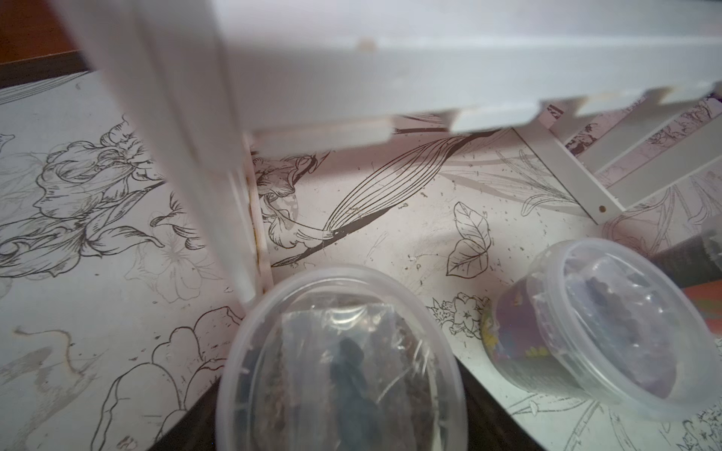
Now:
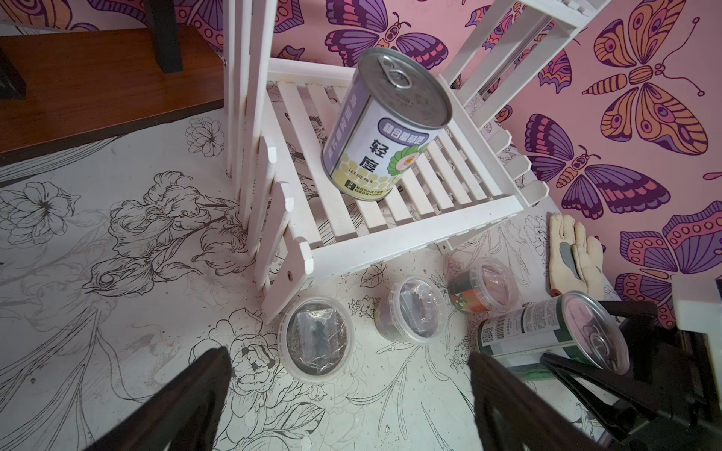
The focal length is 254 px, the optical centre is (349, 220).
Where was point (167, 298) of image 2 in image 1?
[95, 283]
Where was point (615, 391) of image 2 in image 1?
out of view
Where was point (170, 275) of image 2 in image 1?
[110, 246]
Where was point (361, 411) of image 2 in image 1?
out of view
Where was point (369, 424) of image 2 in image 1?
out of view
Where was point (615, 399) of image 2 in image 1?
out of view
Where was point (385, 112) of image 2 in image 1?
out of view
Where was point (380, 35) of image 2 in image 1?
out of view
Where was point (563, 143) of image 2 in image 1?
out of view
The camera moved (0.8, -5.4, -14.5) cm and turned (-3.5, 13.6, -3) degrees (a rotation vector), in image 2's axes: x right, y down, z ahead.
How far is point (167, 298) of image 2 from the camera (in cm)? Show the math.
In image 1: (95, 283)
Lens distortion: small
Without the rotation = (95, 283) rotated by (3.5, -13.6, 3) degrees = (-65, 266)
Disparity in x = -65 - 167 = -232 px
Pixels from centre = -65 - 349 = -414 px
Depth = (focal length × move right - pixels from centre × move ahead) / disparity = (254 × 0.8 - (-414) × (-14.5)) / (-232) = (203.2 - 6003) / (-232) = -5799.8 / (-232) = 25.0 cm
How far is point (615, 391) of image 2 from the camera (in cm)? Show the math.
In image 1: out of view, so can't triangulate
Depth by eye ≈ 21.2 cm
